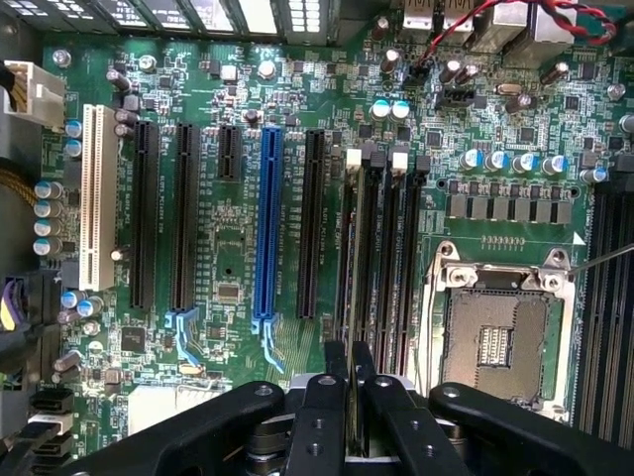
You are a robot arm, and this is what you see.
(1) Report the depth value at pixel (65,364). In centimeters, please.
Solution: About 18.8 centimeters.
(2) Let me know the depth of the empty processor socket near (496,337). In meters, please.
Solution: Approximately 0.194 meters.
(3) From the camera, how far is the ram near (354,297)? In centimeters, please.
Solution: Approximately 19.3 centimeters.
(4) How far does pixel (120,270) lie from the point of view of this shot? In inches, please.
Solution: Maybe 7.7 inches.
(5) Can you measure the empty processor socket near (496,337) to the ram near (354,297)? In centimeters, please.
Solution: 7.5 centimeters
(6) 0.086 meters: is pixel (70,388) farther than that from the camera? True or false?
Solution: True.
